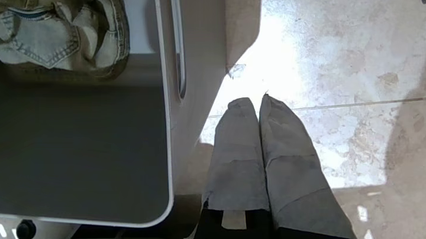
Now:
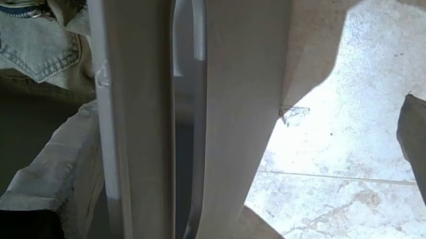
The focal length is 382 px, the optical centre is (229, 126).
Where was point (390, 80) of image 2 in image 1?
[295, 37]
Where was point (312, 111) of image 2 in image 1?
[247, 66]
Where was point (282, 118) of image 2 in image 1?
[228, 74]
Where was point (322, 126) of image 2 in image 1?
[256, 75]
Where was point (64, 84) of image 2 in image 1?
[69, 67]
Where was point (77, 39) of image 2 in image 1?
[77, 32]
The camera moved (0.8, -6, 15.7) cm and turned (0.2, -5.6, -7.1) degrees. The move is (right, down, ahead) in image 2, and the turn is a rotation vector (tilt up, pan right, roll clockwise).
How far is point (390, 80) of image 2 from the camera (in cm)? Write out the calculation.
Match in image 1: (295, 37)
Lens distortion: small
Without the rotation = (295, 37) rotated by (-0.2, 5.6, 7.1) degrees = (345, 48)
Disparity in x = 345 − 390 = -45 px
Pixels from centre = 345 − 229 = 116 px
Depth = (focal length × move right − pixels from centre × move ahead) / disparity = (382 × 0.8 − 116 × 15.7) / (-45) = (305.6 − 1821.2) / (-45) = -1515.6 / (-45) = 33.7 cm
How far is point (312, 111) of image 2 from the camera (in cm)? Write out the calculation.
Match in image 1: (247, 66)
Lens distortion: small
Without the rotation = (247, 66) rotated by (-0.2, 5.6, 7.1) degrees = (292, 72)
Disparity in y = 72 − 111 = -39 px
Pixels from centre = 72 − 126 = -54 px
Depth = (focal length × move down − pixels from centre × move ahead) / disparity = (382 × (-6) − (-54) × 15.7) / (-39) = (-2292 − (-847.8)) / (-39) = -1444.2 / (-39) = 37.0 cm
